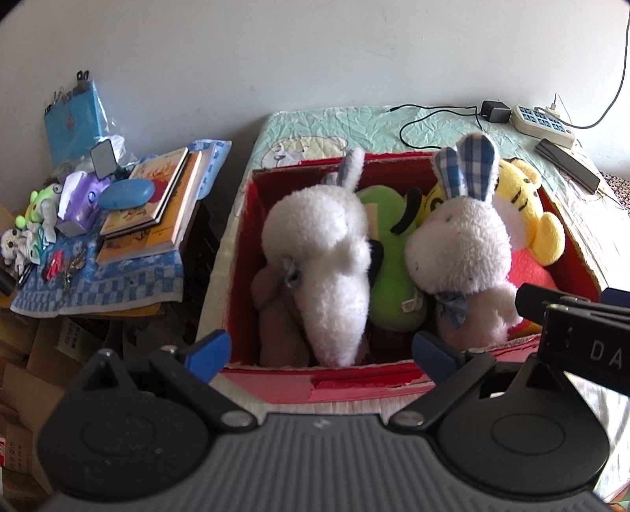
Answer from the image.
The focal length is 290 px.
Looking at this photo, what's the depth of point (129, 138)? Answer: 23.9 in.
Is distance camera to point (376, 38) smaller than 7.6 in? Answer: No.
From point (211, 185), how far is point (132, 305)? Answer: 10.4 in.
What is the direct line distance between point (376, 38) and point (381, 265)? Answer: 20.3 in.
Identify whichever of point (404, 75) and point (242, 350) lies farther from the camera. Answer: Point (404, 75).
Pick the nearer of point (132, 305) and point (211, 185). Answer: Point (132, 305).
